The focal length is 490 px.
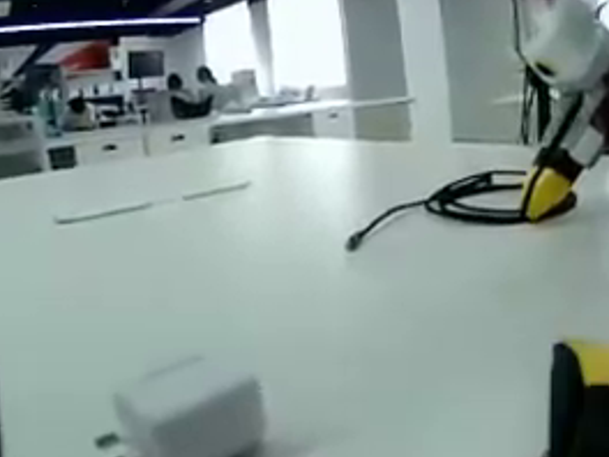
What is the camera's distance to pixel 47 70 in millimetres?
5178

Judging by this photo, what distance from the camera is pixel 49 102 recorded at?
210.43 inches

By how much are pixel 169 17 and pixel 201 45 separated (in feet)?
1.916

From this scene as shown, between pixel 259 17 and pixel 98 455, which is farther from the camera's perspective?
pixel 259 17

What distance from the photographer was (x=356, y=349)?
0.254 metres

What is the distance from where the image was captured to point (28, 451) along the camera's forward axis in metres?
0.169

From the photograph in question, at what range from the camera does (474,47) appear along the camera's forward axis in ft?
16.373

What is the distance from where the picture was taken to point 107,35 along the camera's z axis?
5650 millimetres

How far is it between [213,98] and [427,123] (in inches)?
82.64

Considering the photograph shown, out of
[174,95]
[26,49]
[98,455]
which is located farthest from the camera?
[26,49]

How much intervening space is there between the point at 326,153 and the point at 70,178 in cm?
54.7

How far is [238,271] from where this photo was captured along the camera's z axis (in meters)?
0.386

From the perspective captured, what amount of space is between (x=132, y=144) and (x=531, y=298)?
102.02 inches

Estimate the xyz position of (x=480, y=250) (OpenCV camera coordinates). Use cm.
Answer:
(14.1, 2.2, 37.2)

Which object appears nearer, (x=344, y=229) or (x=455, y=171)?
(x=344, y=229)

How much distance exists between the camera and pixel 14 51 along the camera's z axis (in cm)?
540.1

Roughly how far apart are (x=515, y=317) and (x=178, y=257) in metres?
0.285

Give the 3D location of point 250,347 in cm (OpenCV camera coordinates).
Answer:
(-2.9, 6.7, 26.6)

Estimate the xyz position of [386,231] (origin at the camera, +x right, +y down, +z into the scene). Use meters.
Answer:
(0.076, 0.004, 0.451)

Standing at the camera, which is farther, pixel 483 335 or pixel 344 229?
pixel 344 229

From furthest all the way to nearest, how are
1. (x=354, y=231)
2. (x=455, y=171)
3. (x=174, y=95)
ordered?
1. (x=174, y=95)
2. (x=455, y=171)
3. (x=354, y=231)

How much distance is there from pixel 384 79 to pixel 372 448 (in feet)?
15.465

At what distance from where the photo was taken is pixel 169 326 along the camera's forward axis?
0.965 feet
